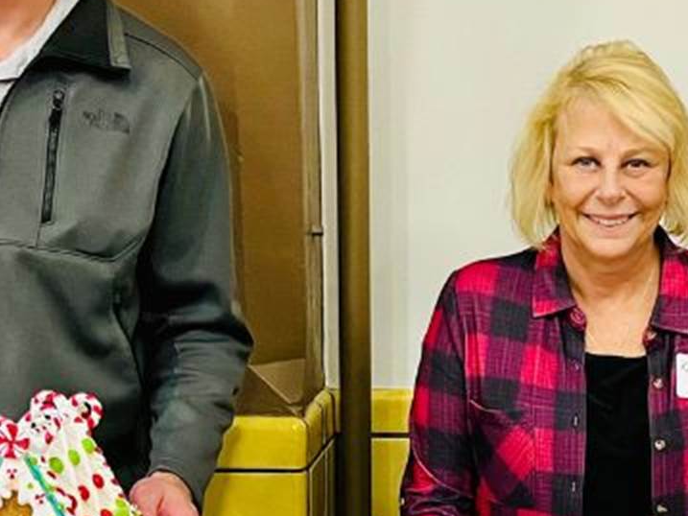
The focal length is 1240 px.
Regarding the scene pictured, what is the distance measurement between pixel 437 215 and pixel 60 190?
30.0 inches

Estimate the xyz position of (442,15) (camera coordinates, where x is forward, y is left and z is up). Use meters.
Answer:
(2.15, -0.17, 0.42)

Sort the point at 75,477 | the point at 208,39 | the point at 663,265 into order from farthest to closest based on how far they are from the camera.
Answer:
the point at 208,39 > the point at 663,265 > the point at 75,477

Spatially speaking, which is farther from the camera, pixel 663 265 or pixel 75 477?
pixel 663 265

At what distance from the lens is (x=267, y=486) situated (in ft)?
6.54

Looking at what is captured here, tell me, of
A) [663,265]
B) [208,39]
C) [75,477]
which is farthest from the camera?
[208,39]

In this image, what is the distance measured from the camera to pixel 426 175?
2191mm

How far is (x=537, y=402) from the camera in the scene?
1567mm

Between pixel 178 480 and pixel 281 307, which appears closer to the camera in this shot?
pixel 178 480

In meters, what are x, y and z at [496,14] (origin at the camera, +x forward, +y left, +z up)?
(2.14, -0.26, 0.42)

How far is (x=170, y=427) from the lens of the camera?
1.68 metres

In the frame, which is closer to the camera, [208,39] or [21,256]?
[21,256]

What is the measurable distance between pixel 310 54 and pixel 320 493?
0.73 m

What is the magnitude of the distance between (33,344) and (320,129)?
0.70 m

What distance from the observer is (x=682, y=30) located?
6.88ft

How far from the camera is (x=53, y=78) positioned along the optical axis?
1.65 meters

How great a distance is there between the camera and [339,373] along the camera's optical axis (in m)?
2.23

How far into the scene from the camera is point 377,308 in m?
2.22

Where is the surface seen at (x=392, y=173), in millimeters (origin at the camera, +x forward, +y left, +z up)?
(2201, -88, 149)

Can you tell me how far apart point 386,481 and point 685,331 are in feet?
2.66

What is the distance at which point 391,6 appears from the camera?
2.16 metres

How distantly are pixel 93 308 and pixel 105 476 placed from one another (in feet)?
1.08

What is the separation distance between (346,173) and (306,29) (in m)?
0.27
